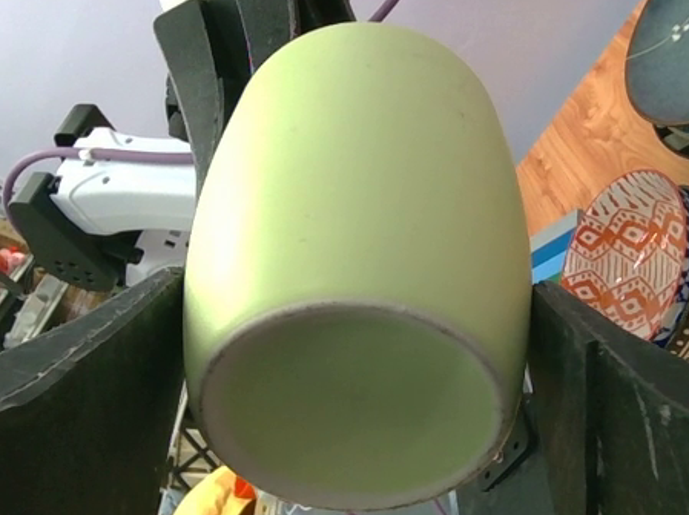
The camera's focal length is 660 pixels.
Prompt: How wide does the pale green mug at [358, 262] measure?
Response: Around 6.2 centimetres across.

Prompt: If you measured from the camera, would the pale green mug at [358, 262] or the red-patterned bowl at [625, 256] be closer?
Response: The pale green mug.

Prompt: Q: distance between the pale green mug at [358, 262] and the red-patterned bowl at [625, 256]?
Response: Straight line: 36.1 centimetres.

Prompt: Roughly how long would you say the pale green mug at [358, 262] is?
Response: It's about 10.1 centimetres long.

